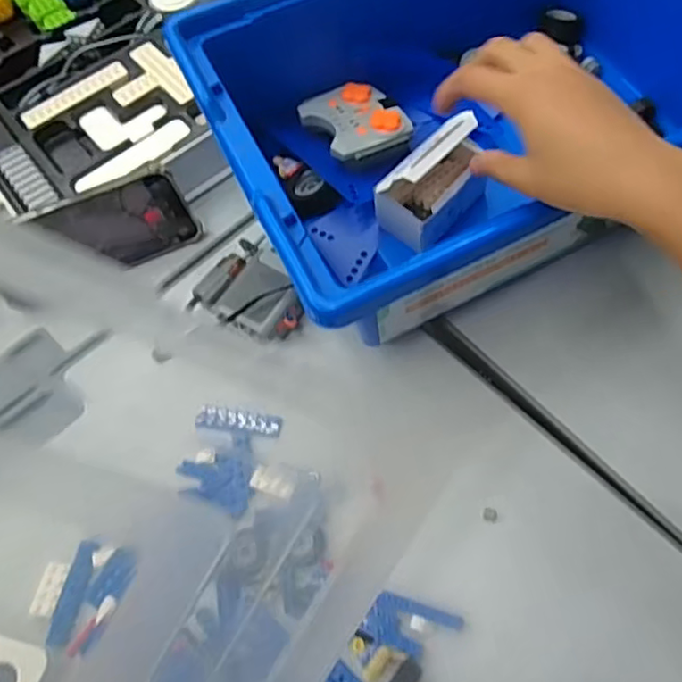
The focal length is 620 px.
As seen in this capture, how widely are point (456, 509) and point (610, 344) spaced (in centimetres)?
18.5

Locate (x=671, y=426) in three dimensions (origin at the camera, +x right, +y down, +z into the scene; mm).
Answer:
(258, 65, 451)

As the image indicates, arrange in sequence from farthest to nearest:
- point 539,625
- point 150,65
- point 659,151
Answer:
point 150,65, point 539,625, point 659,151

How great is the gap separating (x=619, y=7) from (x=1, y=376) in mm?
610

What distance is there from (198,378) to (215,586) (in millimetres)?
156

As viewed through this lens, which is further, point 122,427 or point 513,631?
point 122,427

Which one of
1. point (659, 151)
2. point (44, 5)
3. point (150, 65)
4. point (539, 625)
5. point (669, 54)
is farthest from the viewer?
point (44, 5)

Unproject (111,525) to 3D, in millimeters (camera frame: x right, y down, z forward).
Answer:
(-152, 123, 457)

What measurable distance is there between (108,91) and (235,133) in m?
0.235

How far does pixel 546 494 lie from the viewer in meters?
0.423

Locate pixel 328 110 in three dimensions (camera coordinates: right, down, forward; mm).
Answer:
(-8, -206, 536)

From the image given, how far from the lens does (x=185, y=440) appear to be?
48.8cm

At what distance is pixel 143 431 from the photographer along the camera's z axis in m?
0.498

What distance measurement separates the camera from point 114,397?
51.4 cm

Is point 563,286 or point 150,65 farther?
point 150,65

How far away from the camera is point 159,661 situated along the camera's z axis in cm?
41.4

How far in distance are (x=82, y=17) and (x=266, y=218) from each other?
417 mm

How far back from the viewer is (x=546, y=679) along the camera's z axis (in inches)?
15.36

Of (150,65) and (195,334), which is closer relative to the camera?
(195,334)

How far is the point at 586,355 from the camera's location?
49.1 centimetres

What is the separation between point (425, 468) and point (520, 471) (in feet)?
0.226

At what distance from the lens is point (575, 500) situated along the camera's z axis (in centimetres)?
41.8

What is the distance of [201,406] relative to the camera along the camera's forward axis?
1.633ft
